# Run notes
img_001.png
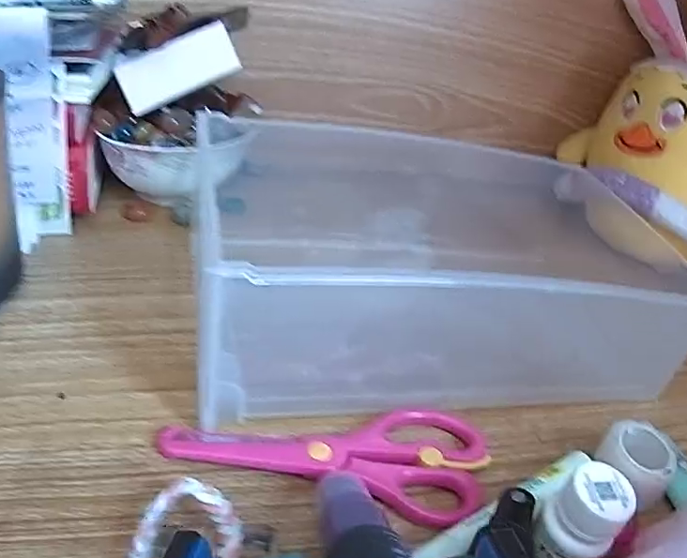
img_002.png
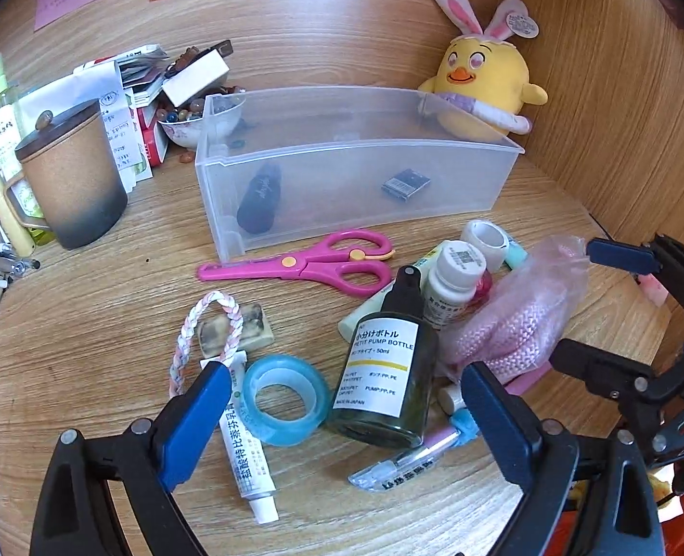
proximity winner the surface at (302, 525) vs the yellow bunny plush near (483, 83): The surface at (302, 525)
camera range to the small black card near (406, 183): 0.203 m
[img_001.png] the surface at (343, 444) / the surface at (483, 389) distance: 0.074 m
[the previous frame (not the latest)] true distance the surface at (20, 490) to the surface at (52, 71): 0.214 m
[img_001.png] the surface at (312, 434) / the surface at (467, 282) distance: 0.084 m
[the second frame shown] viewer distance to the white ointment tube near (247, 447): 0.107 m
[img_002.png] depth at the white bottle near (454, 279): 0.142 m
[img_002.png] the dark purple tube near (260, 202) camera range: 0.170 m
